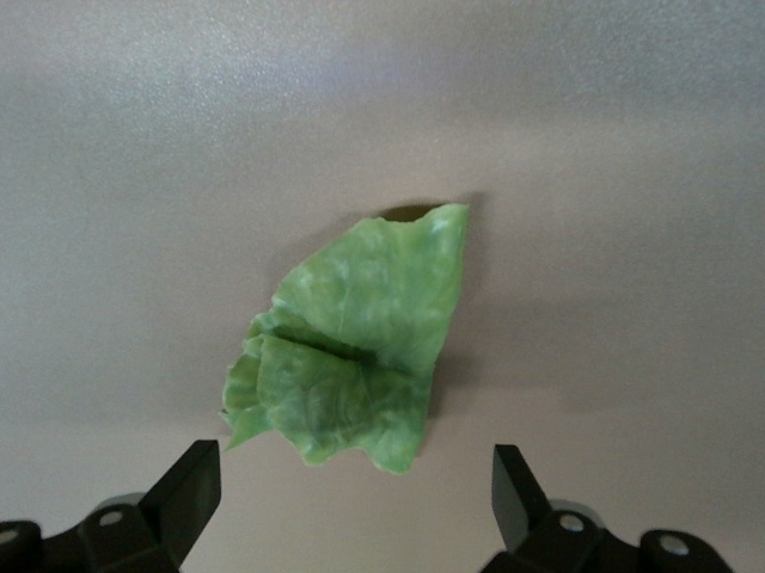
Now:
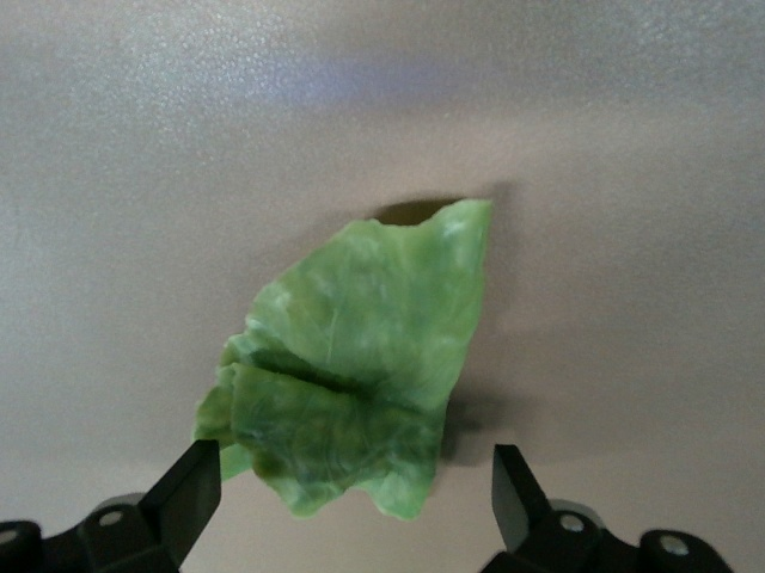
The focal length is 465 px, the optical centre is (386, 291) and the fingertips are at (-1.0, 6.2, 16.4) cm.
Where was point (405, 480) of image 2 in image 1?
[398, 436]
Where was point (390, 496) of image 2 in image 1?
[385, 451]
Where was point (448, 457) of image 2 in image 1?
[435, 415]
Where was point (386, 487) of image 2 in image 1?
[382, 443]
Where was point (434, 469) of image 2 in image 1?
[422, 425]
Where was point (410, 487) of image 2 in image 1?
[402, 442]
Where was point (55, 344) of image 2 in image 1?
[106, 321]
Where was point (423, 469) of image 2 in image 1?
[413, 425]
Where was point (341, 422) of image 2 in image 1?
[348, 383]
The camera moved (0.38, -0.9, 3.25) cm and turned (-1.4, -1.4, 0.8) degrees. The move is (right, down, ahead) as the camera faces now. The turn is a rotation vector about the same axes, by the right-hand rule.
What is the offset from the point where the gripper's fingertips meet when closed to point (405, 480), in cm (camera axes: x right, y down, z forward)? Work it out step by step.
In image 1: (398, 436)
Lens distortion: small
Without the rotation = (398, 436) rotated by (1.4, 1.4, -0.8) degrees = (411, 424)
Disparity in y = 424 - 480 = -56 px
Pixels from centre = 424 - 291 = 133 px
Depth = (focal length × move down - pixels from centre × move ahead) / disparity = (465 × (-0.9) - 133 × 3.25) / (-56) = (-418.5 - 432.25) / (-56) = -850.75 / (-56) = 15.2 cm
Right of the camera = (x - centre x) × depth / focal length = (405 - 386) × 15.2 / 465 = 0.6 cm
Down from the camera = (y - centre y) × depth / focal length = (480 - 291) × 15.2 / 465 = 6.2 cm
Offset = (right, down, depth) - fingertips = (0.6, 6.2, 15.2) - (-1.0, 6.2, 16.4) = (1.6, 0.0, -1.2) cm
If I closed now, would that point be between the fingertips? yes
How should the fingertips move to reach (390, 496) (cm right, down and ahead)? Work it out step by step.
In image 1: (385, 451)
Lens distortion: small
Without the rotation = (385, 451) rotated by (1.4, 1.4, -0.8) degrees = (398, 438)
Disparity in y = 438 - 496 = -58 px
Pixels from centre = 438 - 291 = 147 px
Depth = (focal length × move down - pixels from centre × move ahead) / disparity = (465 × (-0.9) - 147 × 3.25) / (-58) = (-418.5 - 477.75) / (-58) = -896.25 / (-58) = 15.5 cm
Right of the camera = (x - centre x) × depth / focal length = (390 - 386) × 15.5 / 465 = 0.1 cm
Down from the camera = (y - centre y) × depth / focal length = (496 - 291) × 15.5 / 465 = 6.8 cm
Offset = (right, down, depth) - fingertips = (0.1, 6.8, 15.5) - (-1.0, 6.2, 16.4) = (1.1, 0.6, -0.9) cm
If I closed now, would that point be between the fingertips? yes
